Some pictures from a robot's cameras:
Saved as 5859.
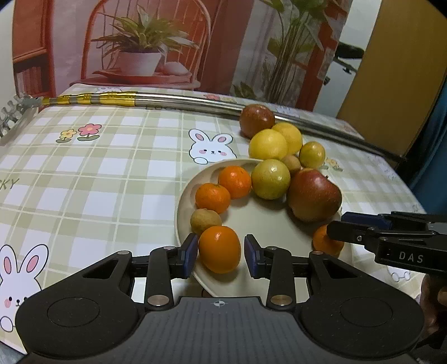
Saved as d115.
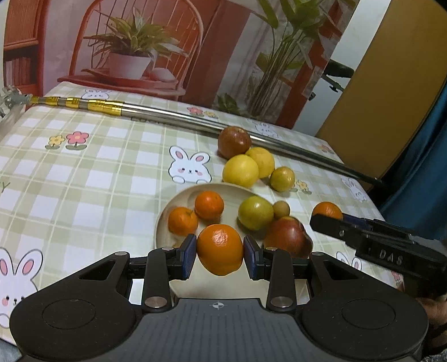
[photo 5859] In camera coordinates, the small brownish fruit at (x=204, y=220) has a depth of 17.4 cm.
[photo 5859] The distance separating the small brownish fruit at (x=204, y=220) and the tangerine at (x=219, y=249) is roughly 4.1 cm.
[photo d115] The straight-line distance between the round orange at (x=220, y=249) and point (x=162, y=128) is 32.5 cm.
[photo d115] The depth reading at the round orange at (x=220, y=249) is 13.3 cm.
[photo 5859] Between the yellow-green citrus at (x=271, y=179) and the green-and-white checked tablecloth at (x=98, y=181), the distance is 19.9 cm.
